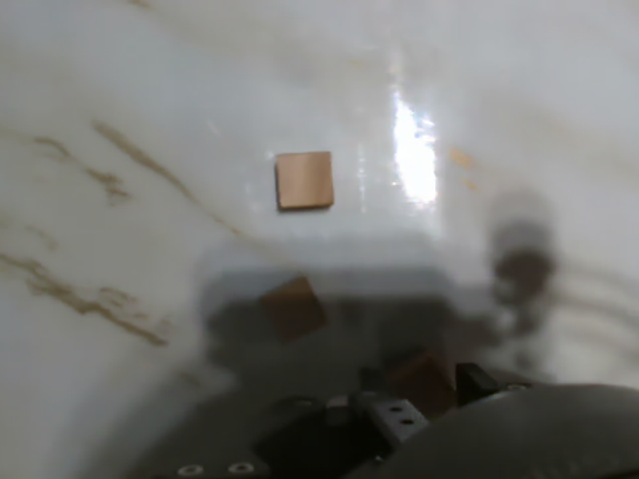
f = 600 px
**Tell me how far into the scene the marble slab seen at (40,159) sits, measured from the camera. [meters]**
0.237 m

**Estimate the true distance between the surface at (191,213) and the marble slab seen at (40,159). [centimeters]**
6.3 cm

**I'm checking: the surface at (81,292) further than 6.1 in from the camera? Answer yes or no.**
Yes

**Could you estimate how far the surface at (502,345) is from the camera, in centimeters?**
23.8 cm

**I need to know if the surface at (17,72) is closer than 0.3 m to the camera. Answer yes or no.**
Yes

